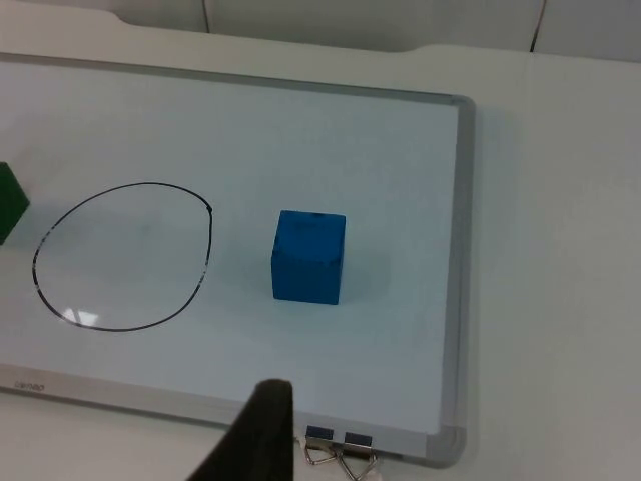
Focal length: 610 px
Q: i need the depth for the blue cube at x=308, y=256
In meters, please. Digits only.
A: 0.434
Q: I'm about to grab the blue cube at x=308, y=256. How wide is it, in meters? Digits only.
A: 0.050
